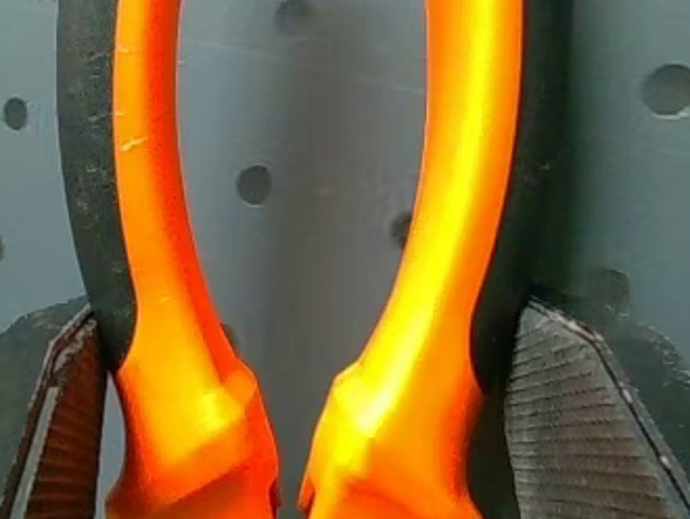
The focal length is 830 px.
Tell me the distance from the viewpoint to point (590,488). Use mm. 78 mm
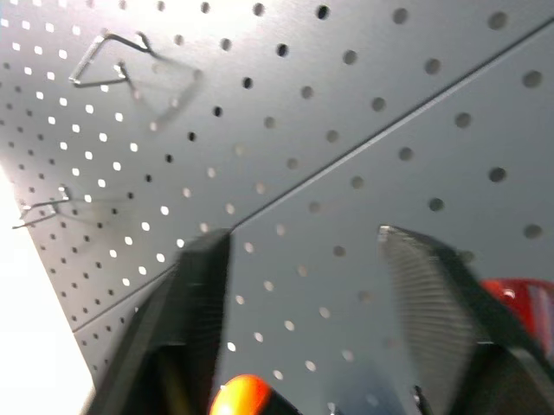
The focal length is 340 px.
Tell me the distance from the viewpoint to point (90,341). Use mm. 317 mm
